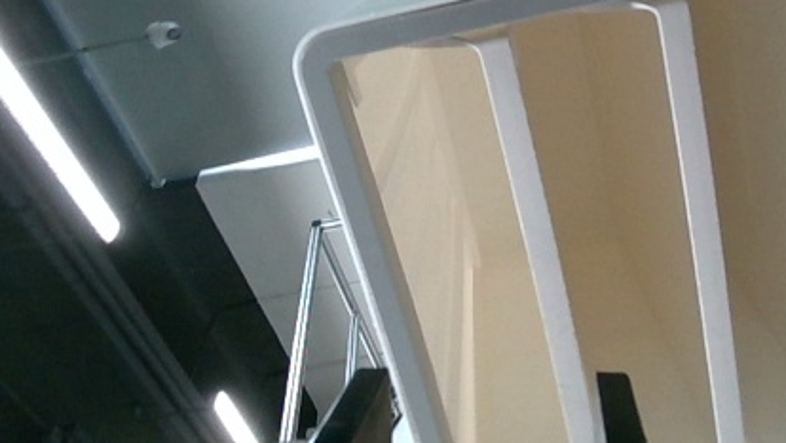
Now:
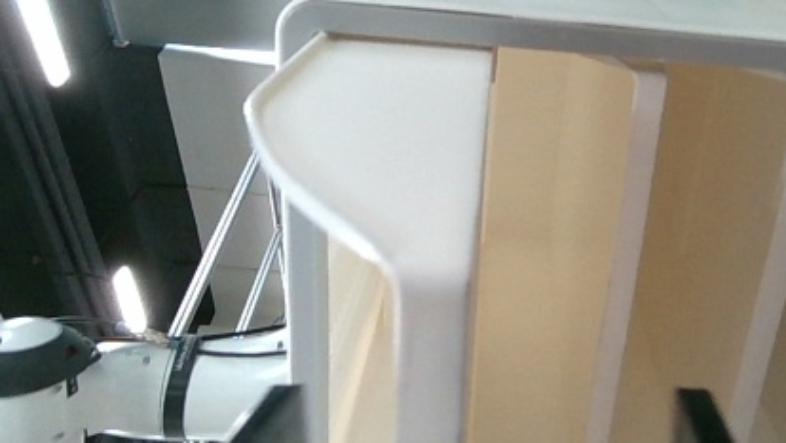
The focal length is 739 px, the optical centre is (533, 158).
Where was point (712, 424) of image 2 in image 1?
on the gripper
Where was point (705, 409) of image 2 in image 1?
on the gripper
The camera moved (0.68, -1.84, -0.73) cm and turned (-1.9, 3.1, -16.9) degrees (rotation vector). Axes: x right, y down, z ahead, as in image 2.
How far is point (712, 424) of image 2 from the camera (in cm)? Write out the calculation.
Same point in image 1: it moves with the camera, so can't triangulate
Depth ≈ 13.7 cm
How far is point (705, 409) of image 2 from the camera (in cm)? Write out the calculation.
Same point in image 1: it moves with the camera, so can't triangulate
Depth ≈ 14.2 cm
